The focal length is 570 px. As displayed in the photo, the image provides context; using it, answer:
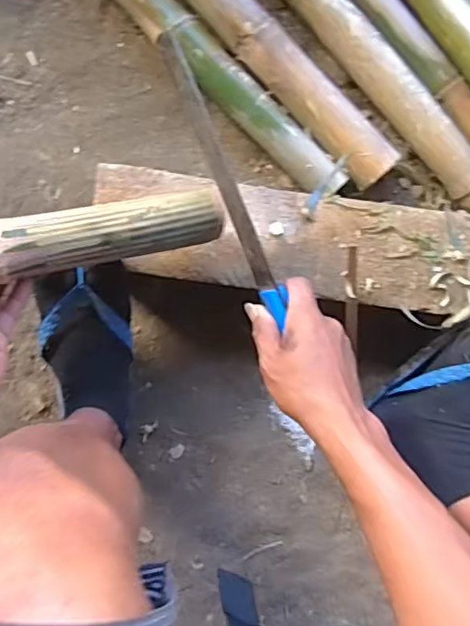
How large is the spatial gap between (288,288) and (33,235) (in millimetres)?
217

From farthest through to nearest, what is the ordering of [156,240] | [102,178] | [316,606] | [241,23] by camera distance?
[316,606]
[241,23]
[102,178]
[156,240]

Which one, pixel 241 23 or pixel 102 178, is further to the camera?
pixel 241 23

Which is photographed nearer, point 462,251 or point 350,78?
point 462,251

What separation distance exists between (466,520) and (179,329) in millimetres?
348

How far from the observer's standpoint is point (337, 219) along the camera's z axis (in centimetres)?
58.7

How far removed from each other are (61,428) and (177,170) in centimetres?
40.7

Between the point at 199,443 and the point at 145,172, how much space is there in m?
0.32

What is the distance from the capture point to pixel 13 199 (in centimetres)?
62.3

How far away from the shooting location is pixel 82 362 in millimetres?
564

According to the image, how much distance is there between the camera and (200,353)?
674mm

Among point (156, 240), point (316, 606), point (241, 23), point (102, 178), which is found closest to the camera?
point (156, 240)

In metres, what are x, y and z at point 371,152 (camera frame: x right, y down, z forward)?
(0.147, -0.178, 0.627)

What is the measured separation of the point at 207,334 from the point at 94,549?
1.530ft

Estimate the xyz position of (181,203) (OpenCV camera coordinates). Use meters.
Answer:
(-0.048, -0.096, 0.483)

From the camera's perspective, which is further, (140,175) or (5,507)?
(140,175)

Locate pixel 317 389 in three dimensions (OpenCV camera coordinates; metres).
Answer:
(0.062, 0.057, 0.453)

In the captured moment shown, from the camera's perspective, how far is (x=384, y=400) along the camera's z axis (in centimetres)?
66.3

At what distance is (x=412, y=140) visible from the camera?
65.4cm

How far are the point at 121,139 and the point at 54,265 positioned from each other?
270 millimetres

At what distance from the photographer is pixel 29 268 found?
44.0cm

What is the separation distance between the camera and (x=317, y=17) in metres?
0.62

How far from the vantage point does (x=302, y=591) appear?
69.6 cm
